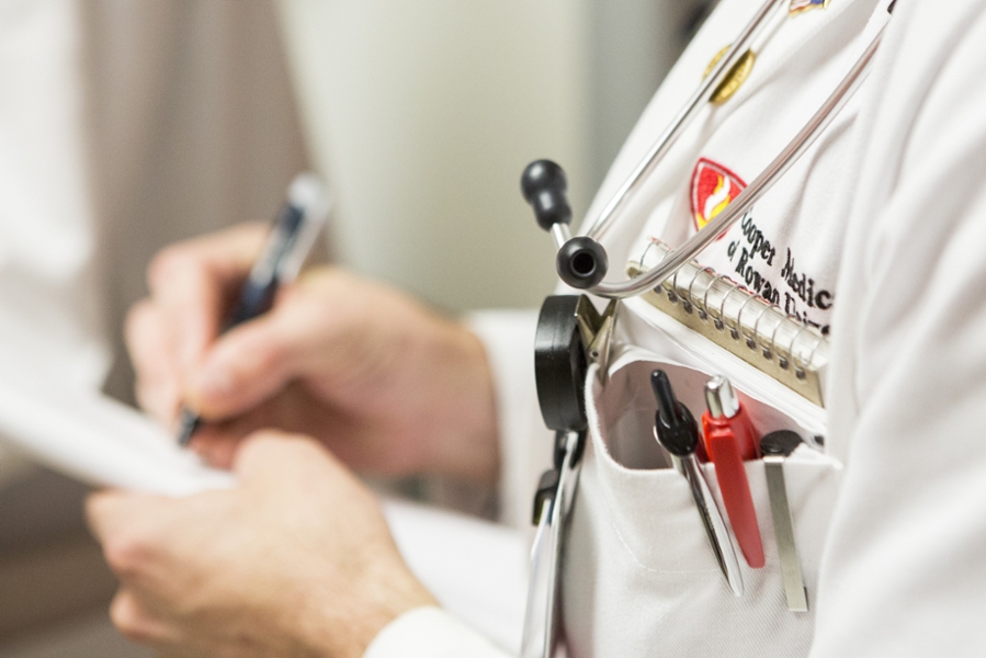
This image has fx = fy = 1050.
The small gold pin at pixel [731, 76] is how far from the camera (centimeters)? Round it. Somewhere near 32 centimeters.
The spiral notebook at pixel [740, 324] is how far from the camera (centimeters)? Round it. Somewhere near 29 centimeters.
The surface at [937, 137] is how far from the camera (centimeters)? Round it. Somewhere near 25 centimeters.
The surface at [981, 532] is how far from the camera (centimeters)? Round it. Somewhere near 25 centimeters.
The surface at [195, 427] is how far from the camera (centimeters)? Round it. Somewhere near 46 centimeters.
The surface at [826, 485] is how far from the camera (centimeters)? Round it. Somewhere near 28 centimeters.
